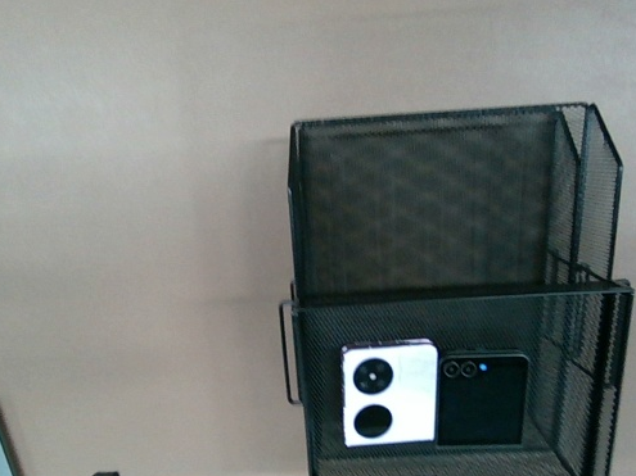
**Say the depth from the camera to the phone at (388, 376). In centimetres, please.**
39.1

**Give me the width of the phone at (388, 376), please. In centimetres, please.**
7.4

